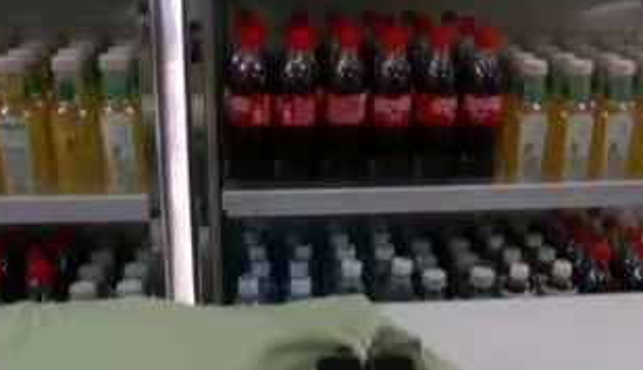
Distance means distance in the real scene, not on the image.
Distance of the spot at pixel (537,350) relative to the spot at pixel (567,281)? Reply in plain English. It's about 0.682 m.
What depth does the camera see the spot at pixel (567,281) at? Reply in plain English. Approximately 1.095 m.
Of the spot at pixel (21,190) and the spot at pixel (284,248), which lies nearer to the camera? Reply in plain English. The spot at pixel (21,190).
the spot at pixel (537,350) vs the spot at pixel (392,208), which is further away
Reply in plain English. The spot at pixel (392,208), it's more distant.
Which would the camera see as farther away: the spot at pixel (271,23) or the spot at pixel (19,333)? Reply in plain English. My answer is the spot at pixel (271,23).
